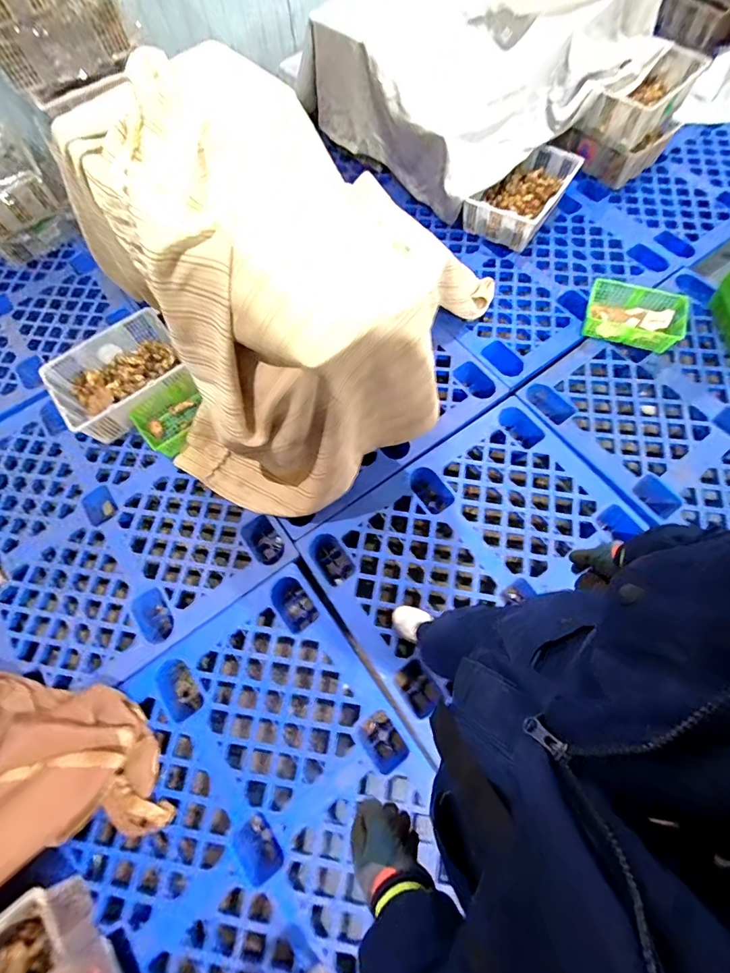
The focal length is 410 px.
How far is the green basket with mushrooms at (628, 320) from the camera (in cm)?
153.4
